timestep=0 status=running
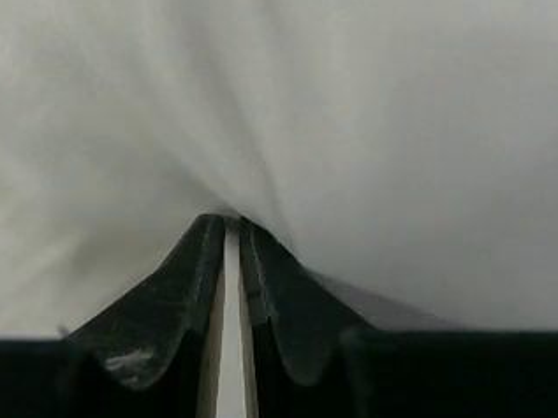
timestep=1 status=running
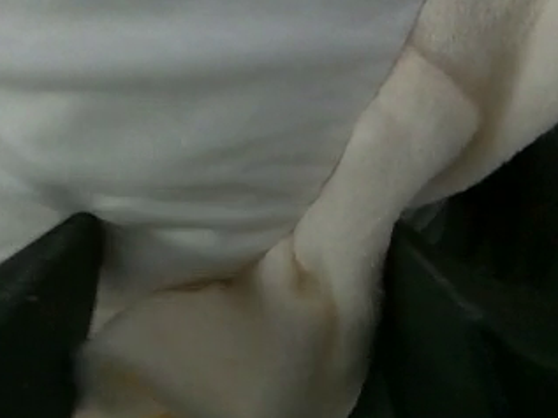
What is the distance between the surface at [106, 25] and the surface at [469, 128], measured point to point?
approx 0.061 meters
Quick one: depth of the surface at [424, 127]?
It's 0.111 meters away.
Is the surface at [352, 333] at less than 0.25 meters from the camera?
Yes
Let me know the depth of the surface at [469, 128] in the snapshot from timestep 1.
The camera is 0.112 meters from the surface at [469, 128] in the snapshot from timestep 1.
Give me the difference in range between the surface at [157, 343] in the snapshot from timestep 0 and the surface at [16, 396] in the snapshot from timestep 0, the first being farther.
About 0.047 meters further away.
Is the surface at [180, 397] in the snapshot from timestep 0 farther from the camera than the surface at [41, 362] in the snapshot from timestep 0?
Yes
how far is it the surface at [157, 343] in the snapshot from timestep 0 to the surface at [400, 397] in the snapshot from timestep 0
My estimate is 0.051 meters.
